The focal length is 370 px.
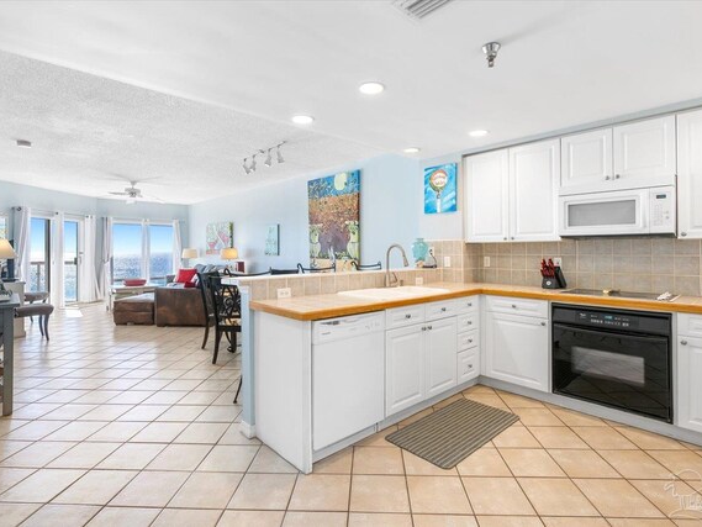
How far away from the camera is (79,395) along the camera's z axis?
129 inches

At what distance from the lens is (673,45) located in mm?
1795

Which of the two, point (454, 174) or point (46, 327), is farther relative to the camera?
point (46, 327)

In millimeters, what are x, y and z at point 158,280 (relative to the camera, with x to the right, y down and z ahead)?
(-5262, 474, 10425)

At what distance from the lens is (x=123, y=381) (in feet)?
11.9

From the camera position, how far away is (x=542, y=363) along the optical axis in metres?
2.92

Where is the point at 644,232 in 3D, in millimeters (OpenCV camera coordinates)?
(2111, -221, 2601)

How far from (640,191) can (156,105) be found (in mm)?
4165

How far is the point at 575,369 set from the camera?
2.75 meters

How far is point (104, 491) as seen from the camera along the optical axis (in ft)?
6.42

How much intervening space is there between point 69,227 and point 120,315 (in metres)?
3.98

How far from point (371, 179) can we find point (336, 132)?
8.24ft

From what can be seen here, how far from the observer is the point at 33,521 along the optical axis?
1.74 meters

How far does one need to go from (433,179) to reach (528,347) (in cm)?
195

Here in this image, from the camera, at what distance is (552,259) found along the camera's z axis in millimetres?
3368

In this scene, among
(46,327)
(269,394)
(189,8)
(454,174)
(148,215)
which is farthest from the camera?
(148,215)

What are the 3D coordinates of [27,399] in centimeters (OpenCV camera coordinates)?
(-269, 113, 321)

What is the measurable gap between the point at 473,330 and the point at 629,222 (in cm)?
143

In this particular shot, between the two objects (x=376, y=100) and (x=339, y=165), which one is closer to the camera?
(x=376, y=100)

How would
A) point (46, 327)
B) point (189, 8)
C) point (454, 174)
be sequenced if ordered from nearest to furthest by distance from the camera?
point (189, 8) → point (454, 174) → point (46, 327)

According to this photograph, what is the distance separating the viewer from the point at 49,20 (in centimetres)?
165

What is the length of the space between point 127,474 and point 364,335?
1519mm

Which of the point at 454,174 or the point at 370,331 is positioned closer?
the point at 370,331
